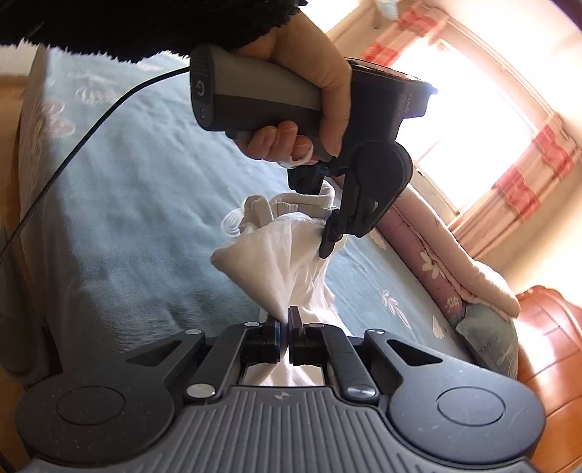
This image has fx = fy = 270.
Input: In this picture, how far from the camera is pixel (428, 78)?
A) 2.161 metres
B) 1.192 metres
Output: A
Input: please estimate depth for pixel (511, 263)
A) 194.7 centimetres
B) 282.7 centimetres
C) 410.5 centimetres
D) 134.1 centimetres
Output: A
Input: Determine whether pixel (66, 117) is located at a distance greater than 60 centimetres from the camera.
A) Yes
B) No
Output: B
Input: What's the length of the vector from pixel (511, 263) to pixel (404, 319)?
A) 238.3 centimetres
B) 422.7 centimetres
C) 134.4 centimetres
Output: A
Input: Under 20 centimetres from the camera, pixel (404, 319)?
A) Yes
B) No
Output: B
